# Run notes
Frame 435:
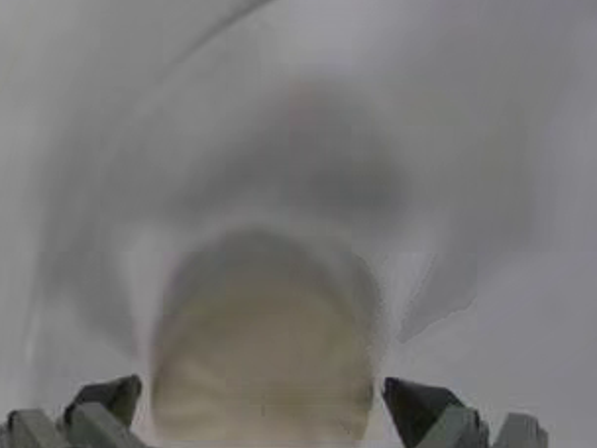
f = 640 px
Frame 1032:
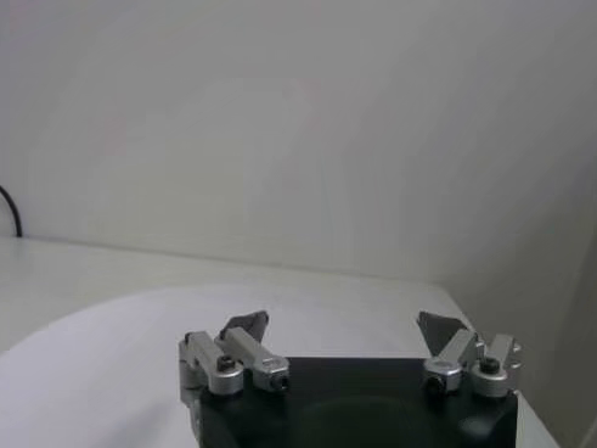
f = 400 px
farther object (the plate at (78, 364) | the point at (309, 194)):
the point at (309, 194)
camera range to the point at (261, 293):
467mm
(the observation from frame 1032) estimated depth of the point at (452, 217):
570mm
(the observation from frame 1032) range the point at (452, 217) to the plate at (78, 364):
485mm
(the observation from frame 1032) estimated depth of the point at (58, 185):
609mm
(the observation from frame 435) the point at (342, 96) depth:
241mm
